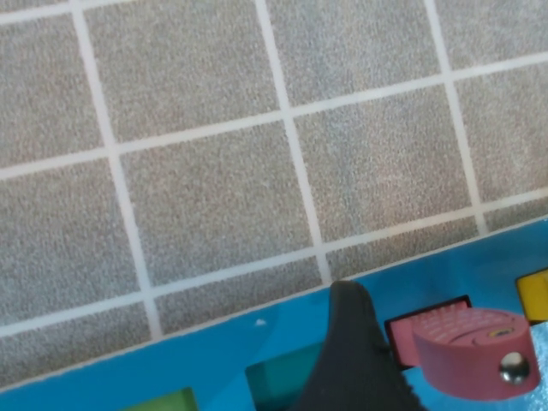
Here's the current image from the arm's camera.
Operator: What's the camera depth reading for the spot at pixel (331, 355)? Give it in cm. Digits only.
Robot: 8.0
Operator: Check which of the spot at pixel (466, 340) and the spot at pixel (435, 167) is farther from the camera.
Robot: spot at pixel (435, 167)
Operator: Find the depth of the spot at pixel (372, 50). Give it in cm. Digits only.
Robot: 16.0
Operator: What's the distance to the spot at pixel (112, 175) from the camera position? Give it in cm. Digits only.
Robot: 14.8
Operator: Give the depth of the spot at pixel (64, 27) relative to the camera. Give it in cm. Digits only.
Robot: 14.8
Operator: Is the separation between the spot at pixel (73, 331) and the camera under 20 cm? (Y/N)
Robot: Y
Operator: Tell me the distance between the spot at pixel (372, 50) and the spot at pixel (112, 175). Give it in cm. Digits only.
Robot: 8.6
